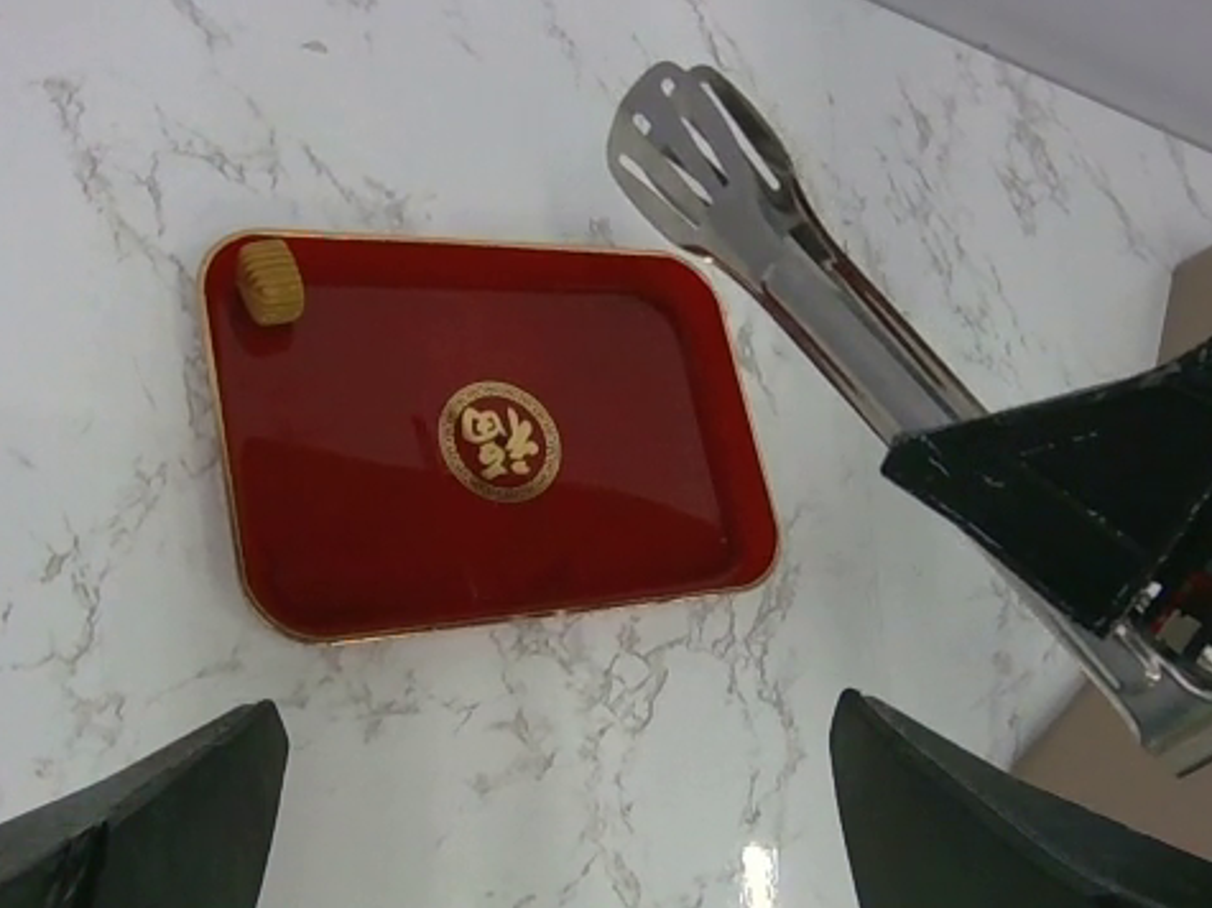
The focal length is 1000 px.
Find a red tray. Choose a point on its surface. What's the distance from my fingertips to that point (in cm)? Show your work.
Where the fingertips would meet: pixel (551, 725), depth ≈ 14.9 cm
Red tray: pixel (488, 432), depth ≈ 42.9 cm
Ahead = object depth - fingertip depth = 42.9 - 14.9 = 28.0 cm
Right of the fingertips ≈ -3.0 cm
Down from the fingertips ≈ -9.1 cm
Distance = √(ahead² + right² + down²) = √(28.0² + (-3.0)² + (-9.1)²) = 29.6 cm
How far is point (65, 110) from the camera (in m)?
0.389
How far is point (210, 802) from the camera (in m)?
0.120
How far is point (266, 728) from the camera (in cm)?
14.5
